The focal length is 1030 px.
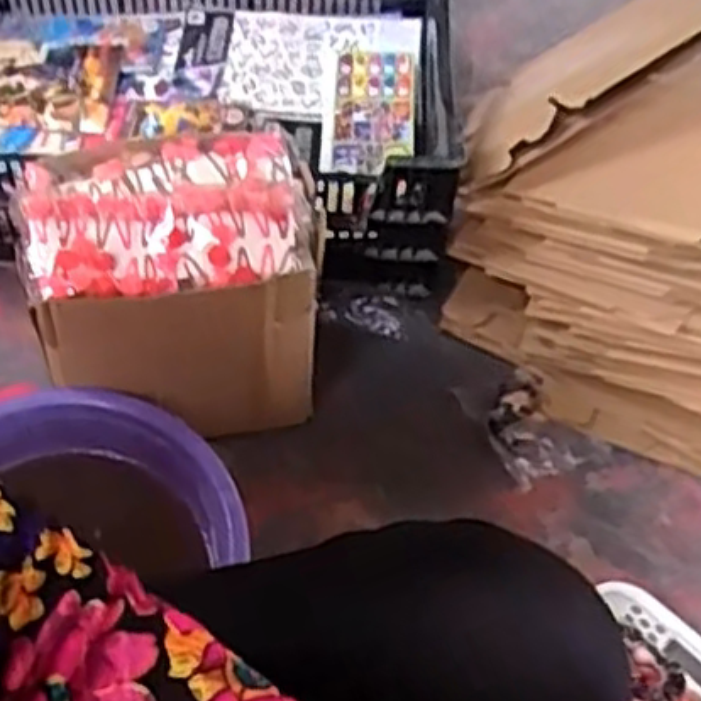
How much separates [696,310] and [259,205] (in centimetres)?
38.4

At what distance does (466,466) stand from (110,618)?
0.665 meters

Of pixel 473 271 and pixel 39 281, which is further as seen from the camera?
pixel 473 271

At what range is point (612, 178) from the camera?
3.251ft

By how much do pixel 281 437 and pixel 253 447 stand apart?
29mm

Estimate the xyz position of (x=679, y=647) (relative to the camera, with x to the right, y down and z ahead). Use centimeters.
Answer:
(24.6, 22.4, 79.6)

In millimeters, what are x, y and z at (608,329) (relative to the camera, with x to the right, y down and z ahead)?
(226, -18, 945)

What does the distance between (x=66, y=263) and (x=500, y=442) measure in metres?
0.419

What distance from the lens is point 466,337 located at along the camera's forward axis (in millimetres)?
1044

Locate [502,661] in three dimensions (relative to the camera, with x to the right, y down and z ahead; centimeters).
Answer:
(5.8, 11.9, 39.8)

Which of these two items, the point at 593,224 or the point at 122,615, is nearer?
the point at 122,615

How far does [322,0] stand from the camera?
1222 mm

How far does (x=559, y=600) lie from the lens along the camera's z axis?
40.6 cm

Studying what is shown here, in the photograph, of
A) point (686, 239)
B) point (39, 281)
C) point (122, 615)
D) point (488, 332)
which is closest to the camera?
point (122, 615)

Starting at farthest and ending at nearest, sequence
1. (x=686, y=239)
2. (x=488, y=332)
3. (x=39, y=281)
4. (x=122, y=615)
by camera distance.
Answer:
(x=488, y=332), (x=686, y=239), (x=39, y=281), (x=122, y=615)

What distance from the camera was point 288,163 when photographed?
34.34 inches

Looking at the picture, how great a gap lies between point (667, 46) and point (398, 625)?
27.60 inches

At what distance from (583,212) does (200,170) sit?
1.153ft

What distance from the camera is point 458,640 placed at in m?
0.399

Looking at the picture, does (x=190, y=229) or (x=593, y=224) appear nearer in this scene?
(x=190, y=229)

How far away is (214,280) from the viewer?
2.590 ft

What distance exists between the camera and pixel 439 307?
105.6cm

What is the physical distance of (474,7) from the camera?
1.374 metres
